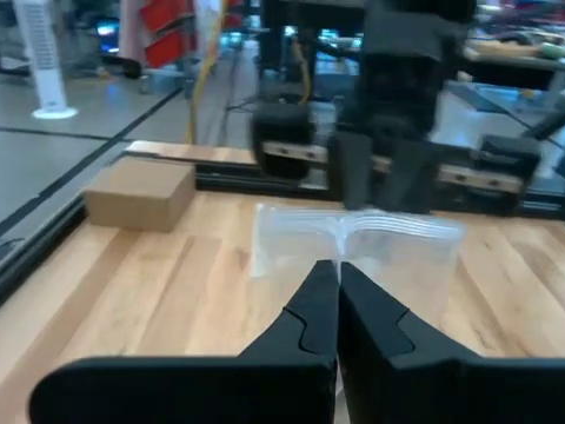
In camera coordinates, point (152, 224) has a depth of 485 millimetres.
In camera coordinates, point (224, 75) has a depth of 3817 millimetres.
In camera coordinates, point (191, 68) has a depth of 3815 millimetres.
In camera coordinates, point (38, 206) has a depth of 1951 millimetres.
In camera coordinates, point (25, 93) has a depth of 3607 millimetres.
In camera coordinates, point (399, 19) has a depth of 222 millimetres.
